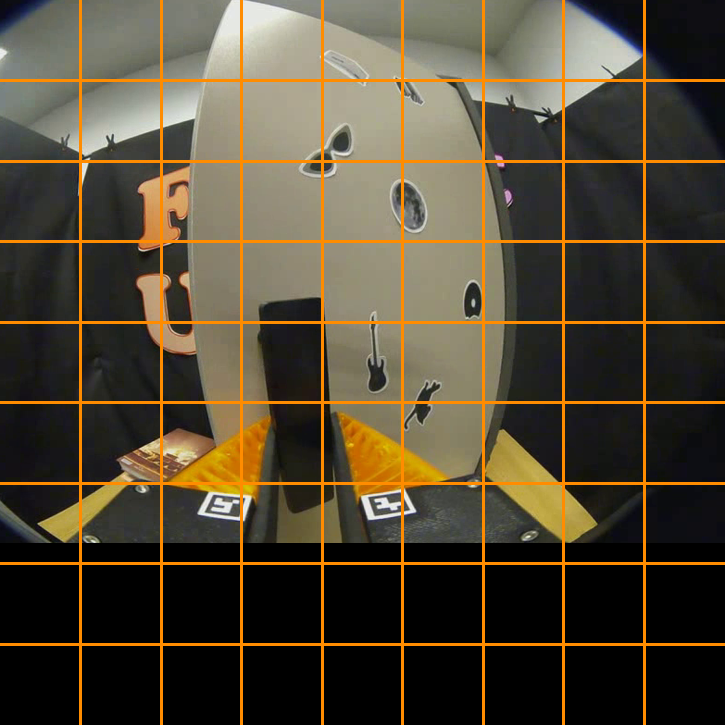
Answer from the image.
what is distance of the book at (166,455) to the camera 18.5 inches
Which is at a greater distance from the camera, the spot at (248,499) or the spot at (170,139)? the spot at (170,139)
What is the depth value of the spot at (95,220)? 30.2 inches
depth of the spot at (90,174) 30.8 inches
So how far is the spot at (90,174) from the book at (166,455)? 47.2 inches
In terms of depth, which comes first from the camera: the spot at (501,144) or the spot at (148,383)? the spot at (148,383)
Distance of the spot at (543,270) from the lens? 34.8 inches
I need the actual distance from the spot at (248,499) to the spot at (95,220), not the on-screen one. 47.2 inches
